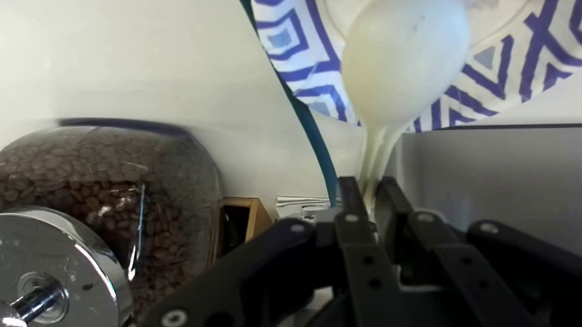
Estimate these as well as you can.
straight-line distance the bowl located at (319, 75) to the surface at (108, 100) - 18.8 centimeters
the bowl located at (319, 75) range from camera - 20.4 centimeters
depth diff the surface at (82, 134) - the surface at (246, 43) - 7.2 centimeters
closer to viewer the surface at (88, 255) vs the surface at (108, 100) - the surface at (88, 255)
